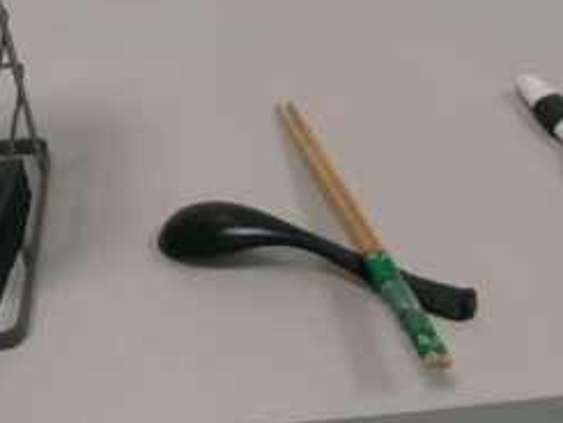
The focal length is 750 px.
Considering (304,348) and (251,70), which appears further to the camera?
(251,70)

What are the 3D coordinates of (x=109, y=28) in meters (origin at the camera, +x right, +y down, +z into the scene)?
(-0.134, -0.141, 0.584)

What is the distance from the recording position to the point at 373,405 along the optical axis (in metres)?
0.33

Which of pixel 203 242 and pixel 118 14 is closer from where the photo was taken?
pixel 203 242

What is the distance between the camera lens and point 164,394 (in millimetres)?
333

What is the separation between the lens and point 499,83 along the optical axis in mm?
534

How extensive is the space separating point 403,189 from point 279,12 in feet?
0.77

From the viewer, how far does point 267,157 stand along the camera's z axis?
1.520 feet

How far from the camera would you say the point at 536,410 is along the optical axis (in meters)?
0.34

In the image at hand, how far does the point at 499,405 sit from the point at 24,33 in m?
0.44

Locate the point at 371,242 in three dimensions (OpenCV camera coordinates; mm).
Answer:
(44, 16, 383)

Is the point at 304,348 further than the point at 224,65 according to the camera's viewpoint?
No

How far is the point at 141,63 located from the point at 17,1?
148 millimetres

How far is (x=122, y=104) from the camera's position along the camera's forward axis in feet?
1.65

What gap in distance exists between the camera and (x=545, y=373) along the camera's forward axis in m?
0.35

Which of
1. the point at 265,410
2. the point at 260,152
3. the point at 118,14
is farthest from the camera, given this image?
the point at 118,14

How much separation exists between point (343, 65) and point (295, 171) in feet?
0.43

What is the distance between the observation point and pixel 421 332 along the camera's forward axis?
32.9cm

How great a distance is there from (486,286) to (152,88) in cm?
26.4

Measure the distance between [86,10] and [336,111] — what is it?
0.782 feet

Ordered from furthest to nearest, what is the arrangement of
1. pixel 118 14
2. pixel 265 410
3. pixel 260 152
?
1. pixel 118 14
2. pixel 260 152
3. pixel 265 410

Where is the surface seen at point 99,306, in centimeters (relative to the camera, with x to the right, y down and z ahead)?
(-9.0, 4.7, 37.0)

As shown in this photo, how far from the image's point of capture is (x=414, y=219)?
1.392 feet
